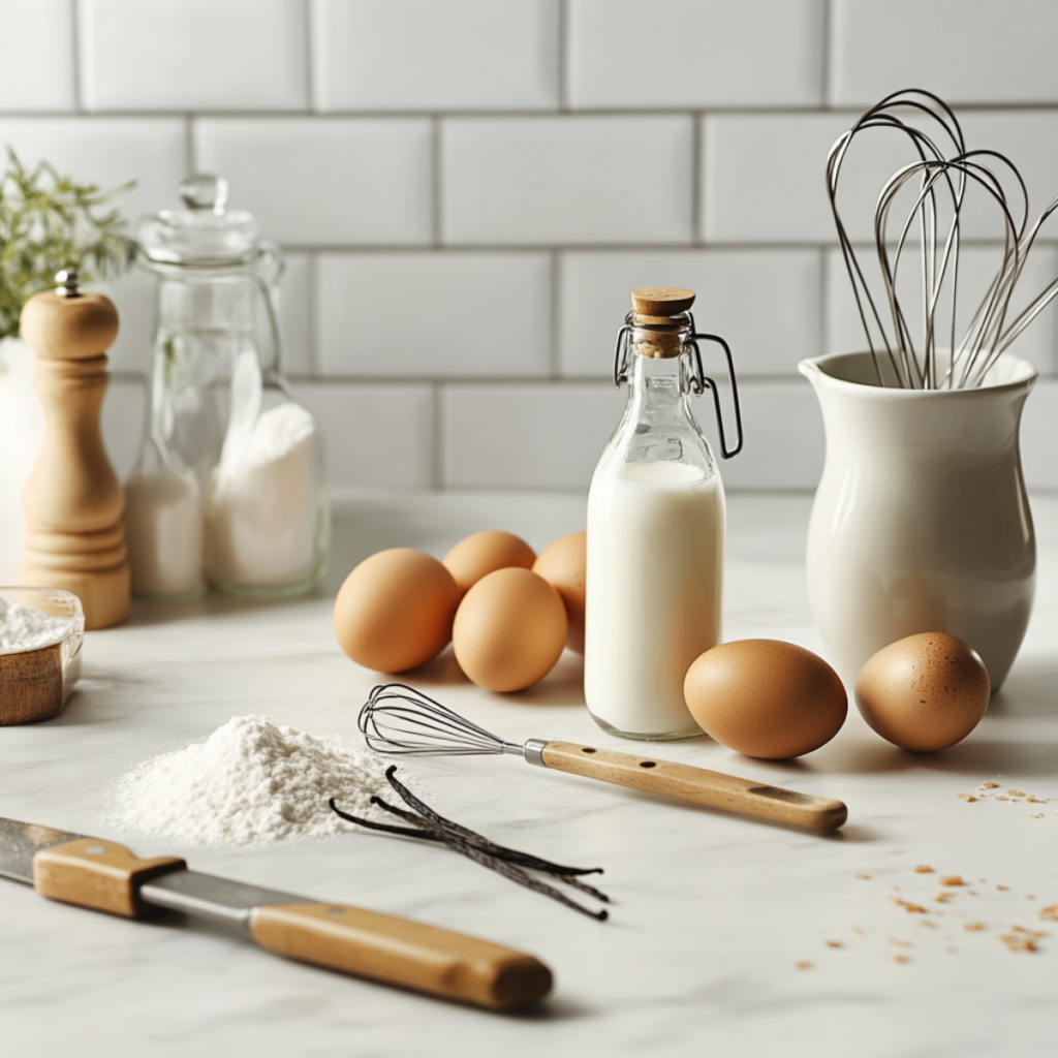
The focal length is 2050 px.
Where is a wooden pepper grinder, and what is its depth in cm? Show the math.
Location: (73, 456)
Endpoints: (63, 272), (86, 627)
Size in pixels = √((86 − 63)² + (627 − 272)²) = 356 px
Actual size ≈ 16.5 cm
Distance = focal length × actual size / size in pixels = 2050 × 16.5 / 356 = 95.0 cm
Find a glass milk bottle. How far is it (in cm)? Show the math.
Location: (654, 528)
Endpoints: (642, 738), (670, 290)
Size in pixels = √((670 − 642)² + (738 − 290)²) = 449 px
Actual size ≈ 17.8 cm
Distance = focal length × actual size / size in pixels = 2050 × 17.8 / 449 = 81.3 cm
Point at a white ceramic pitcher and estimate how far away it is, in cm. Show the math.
Location: (920, 515)
Endpoints: (913, 391), (993, 689)
Size in pixels = √((993 − 913)² + (689 − 391)²) = 309 px
Actual size ≈ 12.6 cm
Distance = focal length × actual size / size in pixels = 2050 × 12.6 / 309 = 83.6 cm
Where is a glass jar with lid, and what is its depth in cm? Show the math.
Location: (230, 400)
Endpoints: (189, 178), (269, 597)
Size in pixels = √((269 − 189)² + (597 − 178)²) = 427 px
Actual size ≈ 21.1 cm
Distance = focal length × actual size / size in pixels = 2050 × 21.1 / 427 = 101.3 cm
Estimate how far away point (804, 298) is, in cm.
118.0
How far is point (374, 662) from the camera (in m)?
0.88
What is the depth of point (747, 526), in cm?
115.3
